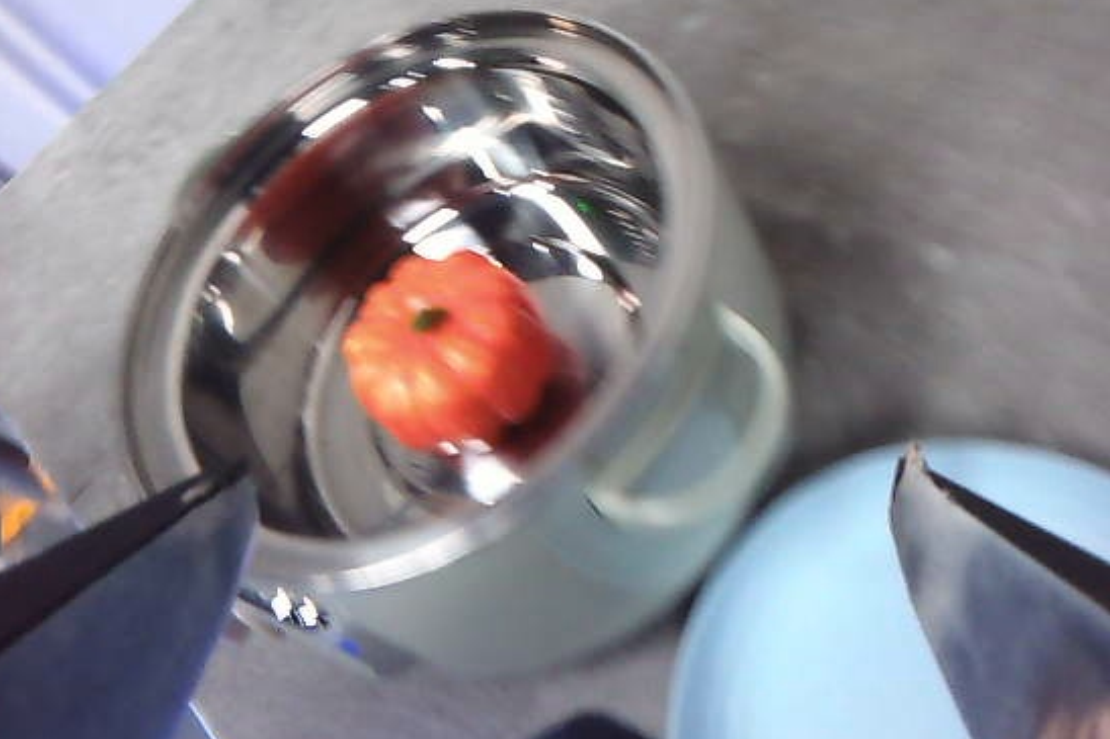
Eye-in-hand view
If a vertical crop line were drawn between the steamer and the orange pumpkin, which side, right or left, should you keep to retain the steamer?
=> right
Exchanging the steamer with the orange pumpkin, does the orange pumpkin travel toward the image's right or left side?
=> right
